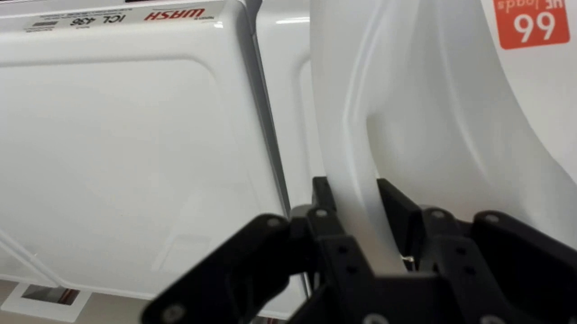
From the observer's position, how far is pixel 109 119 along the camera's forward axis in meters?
0.405

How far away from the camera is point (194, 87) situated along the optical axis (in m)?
0.345

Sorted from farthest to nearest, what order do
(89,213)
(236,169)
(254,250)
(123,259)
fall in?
(123,259) → (89,213) → (236,169) → (254,250)

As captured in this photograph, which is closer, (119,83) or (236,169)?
(119,83)

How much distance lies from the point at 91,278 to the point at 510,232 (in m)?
0.943

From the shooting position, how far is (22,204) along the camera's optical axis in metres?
0.611

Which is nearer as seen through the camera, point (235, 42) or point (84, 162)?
point (235, 42)

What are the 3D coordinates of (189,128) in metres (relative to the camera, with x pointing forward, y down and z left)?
(0.387, -0.040, 0.119)

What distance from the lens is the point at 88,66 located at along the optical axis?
13.94 inches

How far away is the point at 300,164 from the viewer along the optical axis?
390 mm

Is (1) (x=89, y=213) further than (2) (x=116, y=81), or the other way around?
(1) (x=89, y=213)

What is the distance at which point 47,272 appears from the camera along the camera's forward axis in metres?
0.851

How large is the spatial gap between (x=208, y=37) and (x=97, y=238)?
1.739 ft

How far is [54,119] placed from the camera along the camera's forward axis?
42.5 cm

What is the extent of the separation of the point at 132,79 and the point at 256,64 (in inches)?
5.44

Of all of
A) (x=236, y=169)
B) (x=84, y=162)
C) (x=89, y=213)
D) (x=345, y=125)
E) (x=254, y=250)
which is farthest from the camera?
(x=89, y=213)

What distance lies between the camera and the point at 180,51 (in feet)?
1.046

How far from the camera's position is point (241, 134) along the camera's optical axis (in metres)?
0.377

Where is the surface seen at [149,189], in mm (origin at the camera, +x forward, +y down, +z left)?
(492, 39, 210)

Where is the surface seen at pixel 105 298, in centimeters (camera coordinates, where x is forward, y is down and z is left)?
(99.2, 40.8, 55.6)

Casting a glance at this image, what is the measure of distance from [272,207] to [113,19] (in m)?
0.286

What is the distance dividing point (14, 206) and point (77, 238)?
12.3cm

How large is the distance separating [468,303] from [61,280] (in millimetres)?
1061
